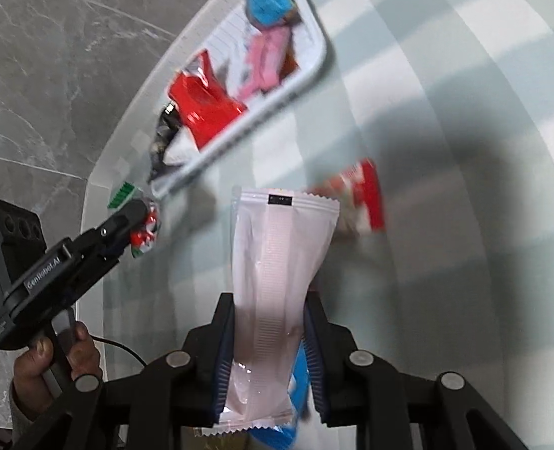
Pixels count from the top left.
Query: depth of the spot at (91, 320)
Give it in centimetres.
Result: 54.3
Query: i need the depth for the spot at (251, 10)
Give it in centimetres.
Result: 24.8
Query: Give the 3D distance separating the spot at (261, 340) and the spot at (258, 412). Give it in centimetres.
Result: 3.5
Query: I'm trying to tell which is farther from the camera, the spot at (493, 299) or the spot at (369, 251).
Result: spot at (369, 251)
